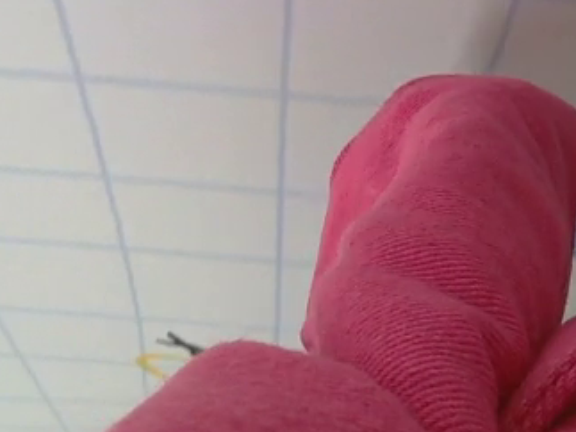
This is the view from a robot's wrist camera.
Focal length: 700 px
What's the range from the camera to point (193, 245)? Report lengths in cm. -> ~39.1 centimeters.
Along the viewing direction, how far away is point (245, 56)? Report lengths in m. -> ~0.283 meters.
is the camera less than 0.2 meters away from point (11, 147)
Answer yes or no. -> No.
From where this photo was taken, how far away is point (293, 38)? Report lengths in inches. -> ~10.8 inches.
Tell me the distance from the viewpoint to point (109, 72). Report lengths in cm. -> ~29.3 centimeters.
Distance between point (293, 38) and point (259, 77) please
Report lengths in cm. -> ~2.4 centimeters.
